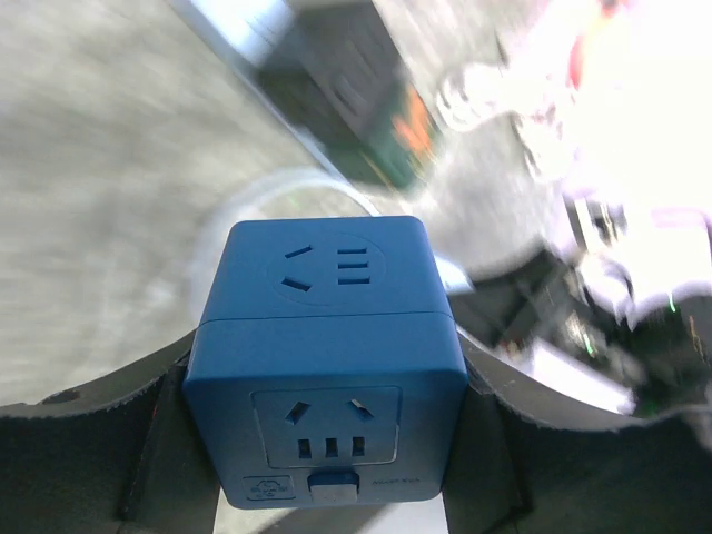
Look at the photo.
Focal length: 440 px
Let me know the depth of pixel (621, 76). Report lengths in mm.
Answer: 713 mm
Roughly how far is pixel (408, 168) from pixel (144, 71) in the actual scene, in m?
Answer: 0.167 m
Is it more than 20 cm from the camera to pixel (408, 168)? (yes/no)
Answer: yes
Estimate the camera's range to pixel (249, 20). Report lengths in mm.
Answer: 246 mm
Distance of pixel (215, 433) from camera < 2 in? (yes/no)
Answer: no
